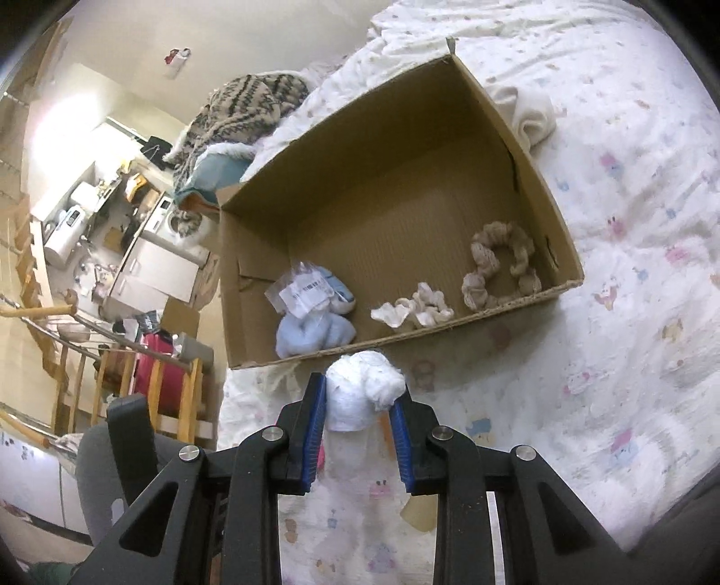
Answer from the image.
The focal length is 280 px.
Prompt: What is the depth value of the beige scrunchie at x=499, y=265? (Unit: inches)
Response: 7.8 inches.

Prompt: Say the depth of the spot at pixel x=264, y=343. (Unit: inches)
Response: 11.2 inches.

Prompt: How far from the camera would you say the white scrap at x=414, y=310 is? (Unit: inches)
Response: 8.3 inches.

Prompt: Camera-to-white toy at x=360, y=396 range? (Unit: inches)
Response: 4.5 inches.

Prompt: Which is the more faraway one, the spot at pixel x=144, y=263 or the spot at pixel x=335, y=288?
Response: The spot at pixel x=144, y=263.

Prompt: Find the distance between the spot at pixel x=567, y=443 and the camera. (Unit: inches)
Response: 4.8 inches.

Prompt: Estimate depth: the spot at pixel x=281, y=389. (Unit: inches)
Response: 11.8 inches.

